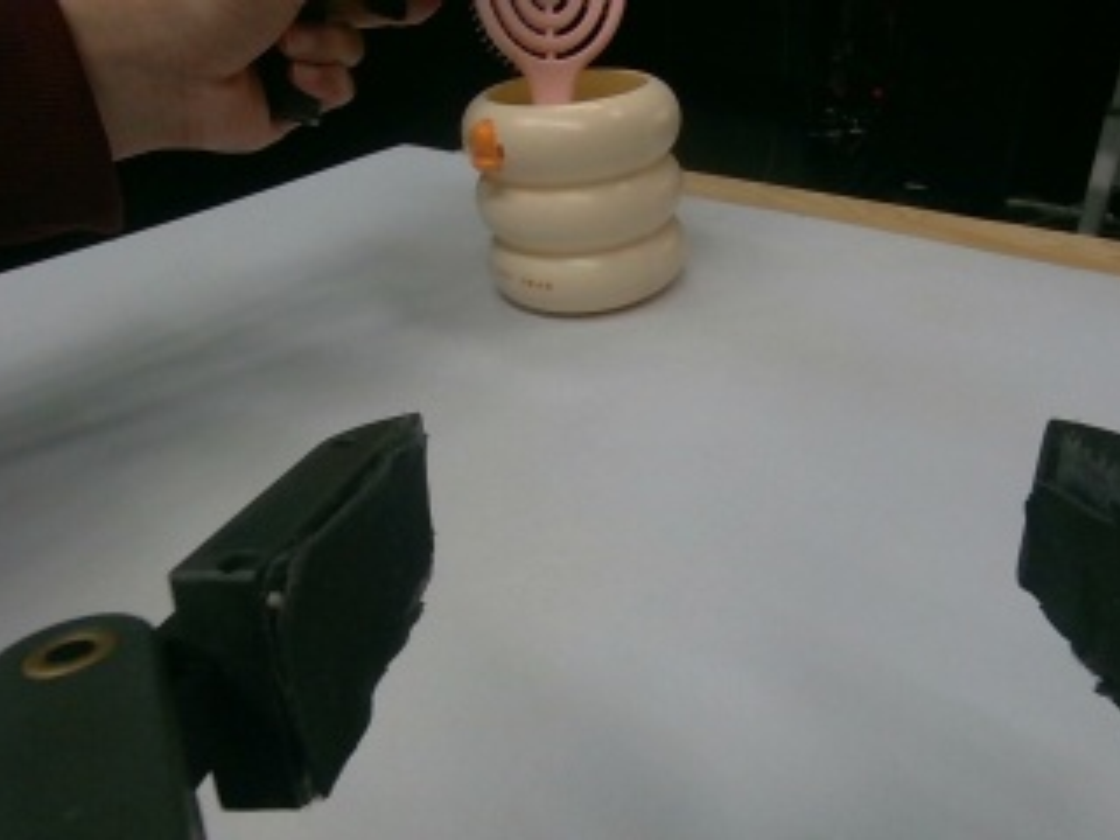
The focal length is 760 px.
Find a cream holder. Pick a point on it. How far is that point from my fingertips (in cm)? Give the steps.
Where the fingertips would meet: at (710, 463), depth ≈ 11.2 cm
Cream holder: at (575, 166), depth ≈ 32.9 cm
Ahead = object depth − fingertip depth = 32.9 − 11.2 = 21.7 cm
Right of the fingertips ≈ -4.1 cm
Down from the fingertips ≈ -11.6 cm
Straight-line distance = √(ahead² + right² + down²) = √(21.7² + (-4.1)² + (-11.6)²) = 24.9 cm
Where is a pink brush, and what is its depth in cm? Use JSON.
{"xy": [551, 36], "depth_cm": 34.3}
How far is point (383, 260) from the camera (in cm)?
45.7
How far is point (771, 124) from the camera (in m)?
1.630
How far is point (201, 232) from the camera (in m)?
0.526
